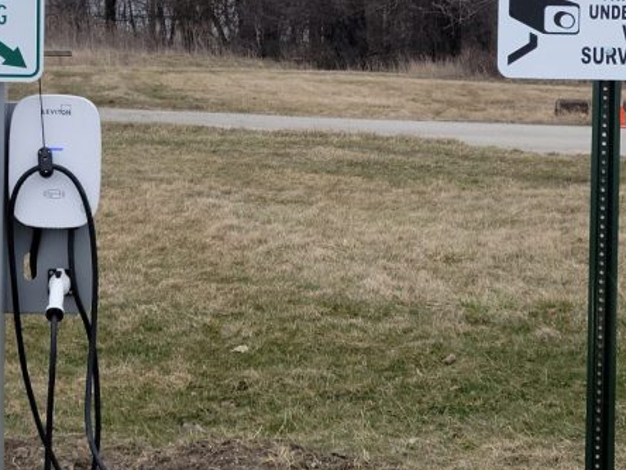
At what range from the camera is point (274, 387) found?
814 cm

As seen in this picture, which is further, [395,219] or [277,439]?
[395,219]

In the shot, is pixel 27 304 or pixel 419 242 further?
pixel 419 242

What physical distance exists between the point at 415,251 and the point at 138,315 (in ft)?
7.33

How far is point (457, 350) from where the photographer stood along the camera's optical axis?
8719mm

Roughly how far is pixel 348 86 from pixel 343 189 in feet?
56.6

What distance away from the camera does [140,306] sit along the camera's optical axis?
31.2 feet

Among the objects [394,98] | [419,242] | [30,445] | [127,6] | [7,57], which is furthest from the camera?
[127,6]

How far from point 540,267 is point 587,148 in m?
8.10

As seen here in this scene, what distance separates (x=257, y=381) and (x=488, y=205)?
15.5 ft

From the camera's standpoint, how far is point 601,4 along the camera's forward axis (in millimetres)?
5291

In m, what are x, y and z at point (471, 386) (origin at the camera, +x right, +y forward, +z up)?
(0.77, 8.17, -0.73)

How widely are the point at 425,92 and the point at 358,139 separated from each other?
11699 millimetres

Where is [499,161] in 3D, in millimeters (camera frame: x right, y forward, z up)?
(1773, 15985, 697)

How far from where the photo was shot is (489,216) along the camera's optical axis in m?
12.1

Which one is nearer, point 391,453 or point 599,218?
point 599,218

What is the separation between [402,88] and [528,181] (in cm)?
1624

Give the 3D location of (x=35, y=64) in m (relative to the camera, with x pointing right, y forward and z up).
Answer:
(-0.83, 4.95, 0.51)

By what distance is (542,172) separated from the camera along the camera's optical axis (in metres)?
15.0

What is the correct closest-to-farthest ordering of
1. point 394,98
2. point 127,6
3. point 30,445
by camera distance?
1. point 30,445
2. point 394,98
3. point 127,6

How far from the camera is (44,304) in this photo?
16.7ft

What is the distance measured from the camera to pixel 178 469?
667 centimetres

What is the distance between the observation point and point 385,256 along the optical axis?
35.1ft
